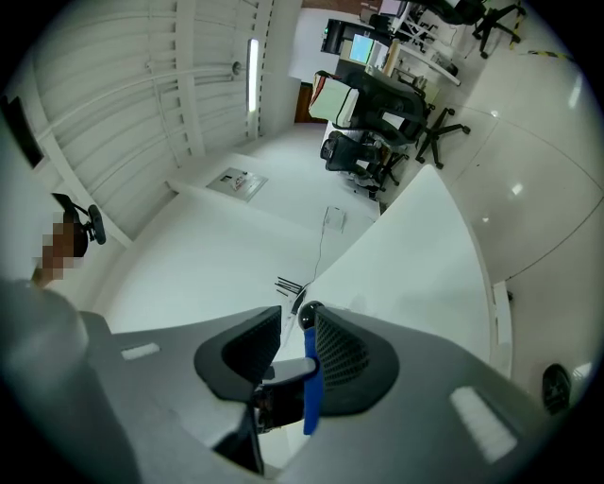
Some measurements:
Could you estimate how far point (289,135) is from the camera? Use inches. 122.2 in.
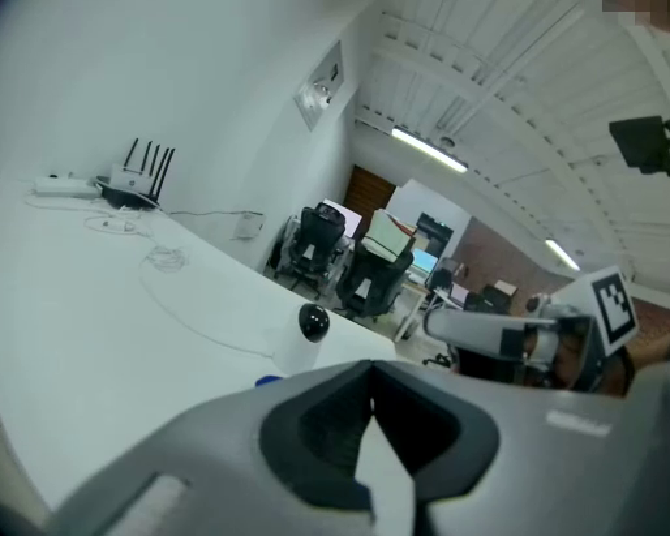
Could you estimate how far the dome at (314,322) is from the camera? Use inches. 11.2 in.
